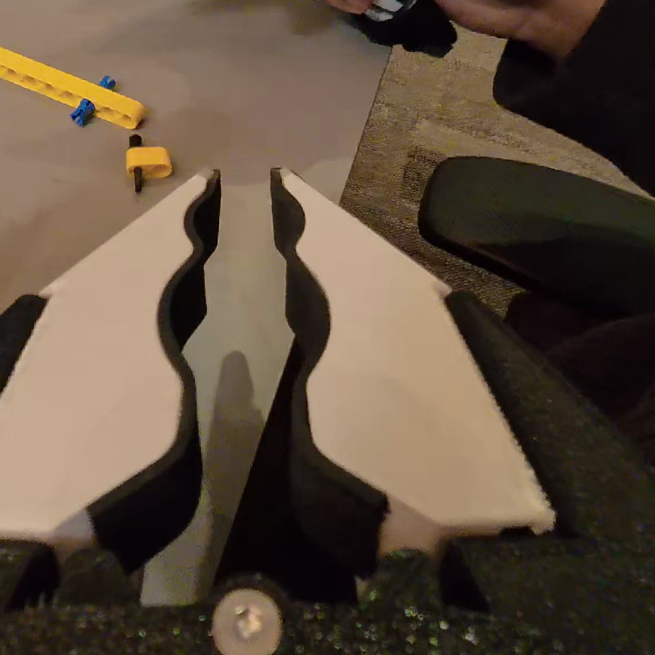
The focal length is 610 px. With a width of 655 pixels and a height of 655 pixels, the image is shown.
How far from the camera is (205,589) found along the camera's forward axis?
0.152 meters

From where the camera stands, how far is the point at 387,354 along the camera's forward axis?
88 mm

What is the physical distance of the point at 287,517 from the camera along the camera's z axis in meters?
0.168

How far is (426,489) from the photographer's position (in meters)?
0.073

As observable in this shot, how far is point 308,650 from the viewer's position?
0.055 m

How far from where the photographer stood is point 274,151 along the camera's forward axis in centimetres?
21.9

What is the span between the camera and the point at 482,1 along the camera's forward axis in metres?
0.235

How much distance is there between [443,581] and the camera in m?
0.069
